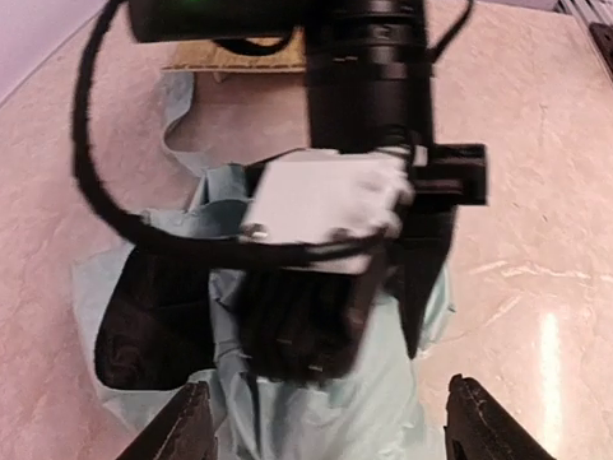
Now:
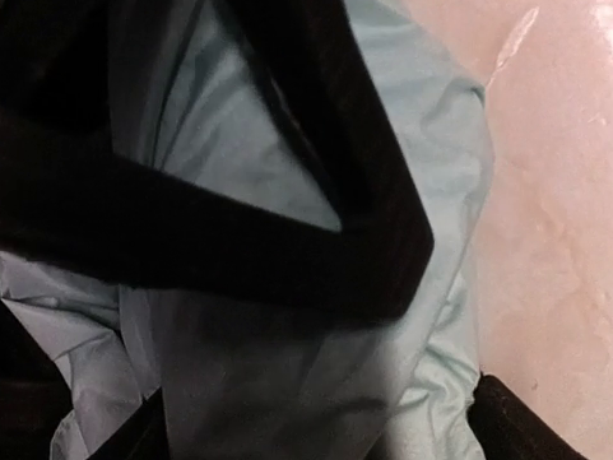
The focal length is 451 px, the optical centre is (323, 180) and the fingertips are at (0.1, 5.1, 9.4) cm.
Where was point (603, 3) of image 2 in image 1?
[548, 300]
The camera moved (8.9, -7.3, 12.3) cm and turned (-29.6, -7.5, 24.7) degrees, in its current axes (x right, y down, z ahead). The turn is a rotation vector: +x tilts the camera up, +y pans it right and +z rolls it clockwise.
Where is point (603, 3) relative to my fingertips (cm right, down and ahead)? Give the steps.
In image 1: (548, 300)
Lens distortion: too large to triangulate
Depth by eye ≈ 10.1 cm
Right of the camera ≈ 7.7 cm
Down from the camera ≈ -4.9 cm
From the fingertips = (right, down, depth) - fingertips = (7.7, -4.9, 10.1) - (0.1, 5.1, 9.4) = (7.6, -10.0, 0.7) cm
Would closing now pinch that exact spot? no
